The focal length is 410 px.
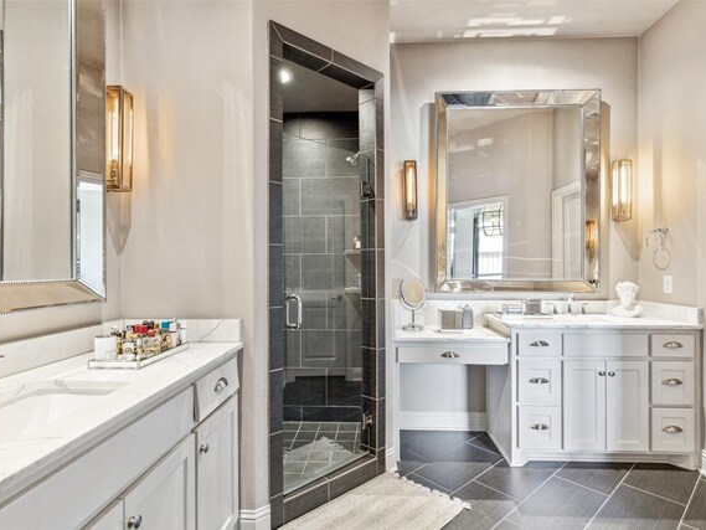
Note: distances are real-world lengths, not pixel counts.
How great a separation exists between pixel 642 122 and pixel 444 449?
291 centimetres

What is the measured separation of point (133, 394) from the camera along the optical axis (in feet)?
3.86

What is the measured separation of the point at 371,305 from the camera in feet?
8.46

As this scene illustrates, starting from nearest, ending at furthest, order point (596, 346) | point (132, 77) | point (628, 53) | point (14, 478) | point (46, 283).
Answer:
point (14, 478) → point (46, 283) → point (132, 77) → point (596, 346) → point (628, 53)

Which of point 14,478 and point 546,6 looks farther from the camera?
point 546,6

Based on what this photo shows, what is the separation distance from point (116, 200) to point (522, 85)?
3.04 metres

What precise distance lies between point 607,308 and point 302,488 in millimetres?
2648

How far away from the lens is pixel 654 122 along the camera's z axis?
3.12 metres

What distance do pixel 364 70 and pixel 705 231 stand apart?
2.37 metres

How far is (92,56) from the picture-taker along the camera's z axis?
1.71 meters

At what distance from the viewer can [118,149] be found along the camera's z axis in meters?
1.88

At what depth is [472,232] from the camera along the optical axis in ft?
10.8

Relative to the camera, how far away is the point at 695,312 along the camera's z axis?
268 cm

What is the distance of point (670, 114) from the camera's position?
2.96 metres

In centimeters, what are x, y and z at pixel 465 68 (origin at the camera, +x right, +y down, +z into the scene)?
(90, -156, 331)

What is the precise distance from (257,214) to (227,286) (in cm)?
38

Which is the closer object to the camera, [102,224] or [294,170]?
[102,224]

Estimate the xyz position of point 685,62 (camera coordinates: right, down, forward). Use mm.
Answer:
(2239, -1363, 2835)

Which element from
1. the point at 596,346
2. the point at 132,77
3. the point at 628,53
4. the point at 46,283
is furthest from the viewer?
the point at 628,53

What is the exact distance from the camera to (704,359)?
269 cm

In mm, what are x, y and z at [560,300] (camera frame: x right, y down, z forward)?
(1623, 283, 3280)

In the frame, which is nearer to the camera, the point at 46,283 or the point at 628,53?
the point at 46,283

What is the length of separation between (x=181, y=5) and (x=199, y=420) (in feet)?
6.38
